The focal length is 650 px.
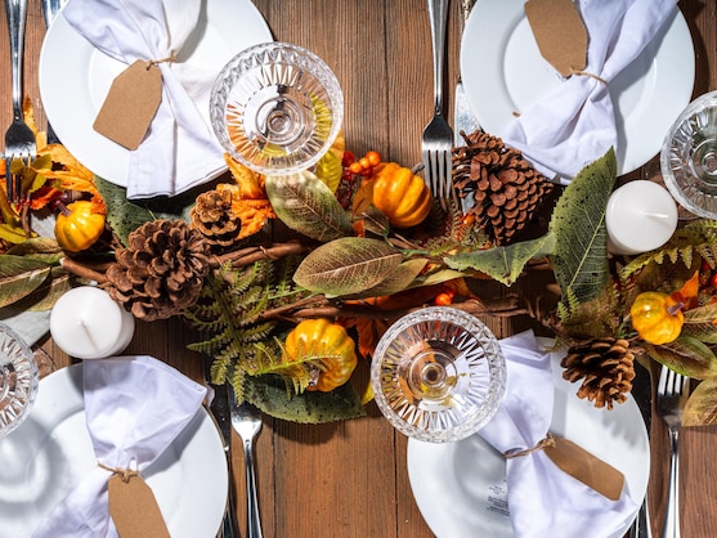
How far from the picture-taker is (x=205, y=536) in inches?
28.1

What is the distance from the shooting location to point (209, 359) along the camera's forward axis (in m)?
0.73

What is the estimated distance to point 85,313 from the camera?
0.64m

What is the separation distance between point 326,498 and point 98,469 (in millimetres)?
256

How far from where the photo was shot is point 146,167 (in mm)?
688

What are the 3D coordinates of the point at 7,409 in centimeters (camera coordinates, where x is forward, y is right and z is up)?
(67, -36, -15)

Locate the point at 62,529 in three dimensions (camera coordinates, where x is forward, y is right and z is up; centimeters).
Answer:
(70, -32, -28)

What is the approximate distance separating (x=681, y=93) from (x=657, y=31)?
7 cm

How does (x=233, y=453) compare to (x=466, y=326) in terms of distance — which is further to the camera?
(x=233, y=453)

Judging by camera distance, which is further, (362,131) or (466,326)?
(362,131)

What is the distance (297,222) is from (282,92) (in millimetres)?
148

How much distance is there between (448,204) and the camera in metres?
0.72

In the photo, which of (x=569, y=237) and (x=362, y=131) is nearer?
(x=569, y=237)

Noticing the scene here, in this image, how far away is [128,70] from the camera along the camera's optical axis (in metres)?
0.70

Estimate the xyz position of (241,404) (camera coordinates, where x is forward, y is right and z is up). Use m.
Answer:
(0.73, -0.13, -0.15)

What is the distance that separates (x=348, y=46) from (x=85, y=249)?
370mm

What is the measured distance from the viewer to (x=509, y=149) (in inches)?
26.6

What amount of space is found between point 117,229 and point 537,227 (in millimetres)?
460

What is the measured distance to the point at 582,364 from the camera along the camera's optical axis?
62cm

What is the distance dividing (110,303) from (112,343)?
0.04 meters

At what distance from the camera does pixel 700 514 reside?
0.78 metres
